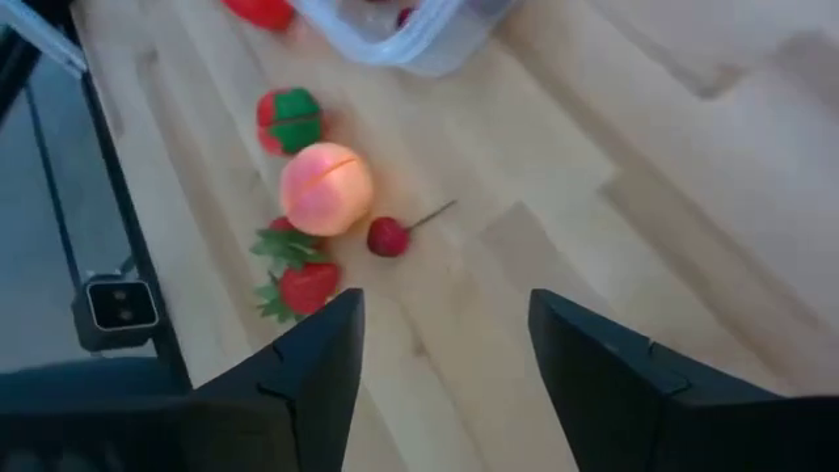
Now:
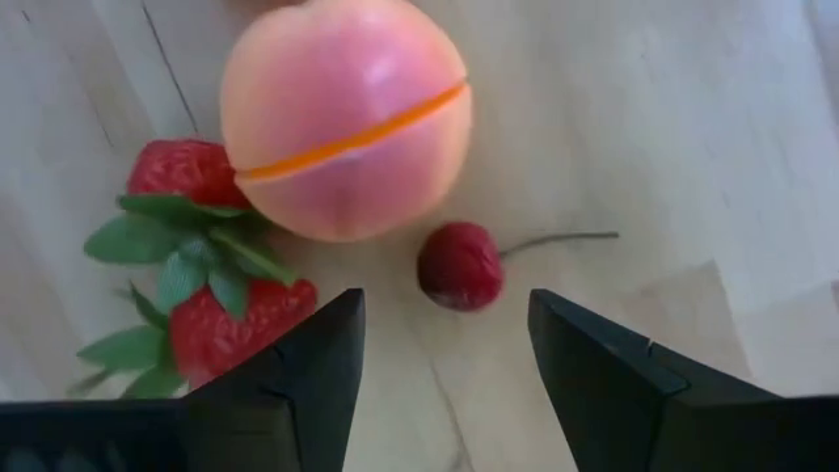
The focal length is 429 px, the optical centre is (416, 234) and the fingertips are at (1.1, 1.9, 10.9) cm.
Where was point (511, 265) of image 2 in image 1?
[419, 234]
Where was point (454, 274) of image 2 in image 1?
[381, 243]
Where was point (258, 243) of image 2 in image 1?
[307, 243]
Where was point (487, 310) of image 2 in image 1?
[404, 255]
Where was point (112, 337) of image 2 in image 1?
[263, 287]
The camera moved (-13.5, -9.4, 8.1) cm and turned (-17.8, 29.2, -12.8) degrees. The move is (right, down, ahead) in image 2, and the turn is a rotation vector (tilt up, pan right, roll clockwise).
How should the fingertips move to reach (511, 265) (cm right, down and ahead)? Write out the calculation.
Match in image 1: (419, 234)
Lens distortion: small
Corrected for the turn = (419, 234) rotated by (17.8, -29.2, 12.8) degrees = (191, 56)
Shift in x = 191 − 511 = -320 px
Pixels from centre = 191 − 416 = -225 px
Depth = (focal length × move right − pixels from centre × move ahead) / shift = (429 × (-13.5) − (-225) × 8.1) / (-320) = (-5791.5 − (-1822.5)) / (-320) = -3969 / (-320) = 12.4 cm
Right of the camera = (x − centre x) × depth / focal length = (511 − 416) × 12.4 / 429 = 2.7 cm
Down from the camera = (y − centre y) × depth / focal length = (265 − 234) × 12.4 / 429 = 0.9 cm
Offset = (right, down, depth) − fingertips = (2.7, 0.9, 12.4) − (1.1, 1.9, 10.9) = (1.6, -1.0, 1.5) cm
Would the fingertips close on that exact spot? no
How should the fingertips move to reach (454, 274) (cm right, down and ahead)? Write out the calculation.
Match in image 1: (381, 243)
Lens distortion: small
Corrected for the turn = (381, 243) rotated by (17.8, -29.2, 12.8) degrees = (135, 52)
Shift in x = 135 − 454 = -319 px
Pixels from centre = 135 − 416 = -281 px
Depth = (focal length × move right − pixels from centre × move ahead) / shift = (429 × (-13.5) − (-281) × 8.1) / (-319) = (-5791.5 − (-2276.1)) / (-319) = -3515.4 / (-319) = 11.0 cm
Right of the camera = (x − centre x) × depth / focal length = (454 − 416) × 11.0 / 429 = 1.0 cm
Down from the camera = (y − centre y) × depth / focal length = (274 − 234) × 11.0 / 429 = 1.0 cm
Offset = (right, down, depth) − fingertips = (1.0, 1.0, 11.0) − (1.1, 1.9, 10.9) = (-0.1, -0.9, 0.1) cm
Would the fingertips close on that exact spot? yes
